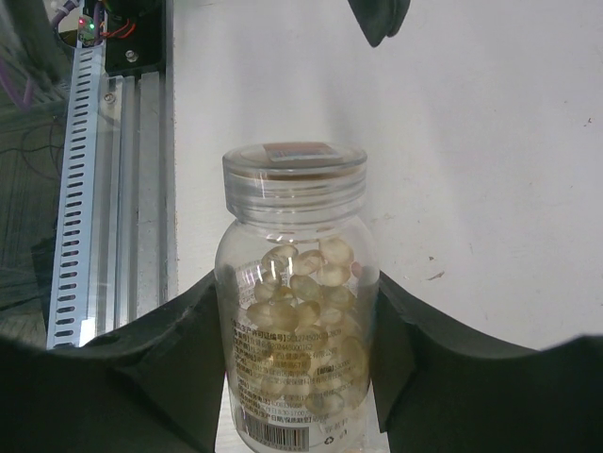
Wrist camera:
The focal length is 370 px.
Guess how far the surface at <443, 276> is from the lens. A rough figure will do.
roughly 318 millimeters

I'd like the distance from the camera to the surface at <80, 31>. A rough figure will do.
roughly 457 millimeters

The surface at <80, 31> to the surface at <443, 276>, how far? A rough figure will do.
roughly 515 millimeters

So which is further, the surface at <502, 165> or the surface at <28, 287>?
the surface at <28, 287>

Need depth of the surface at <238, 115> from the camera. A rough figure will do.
roughly 389 millimeters

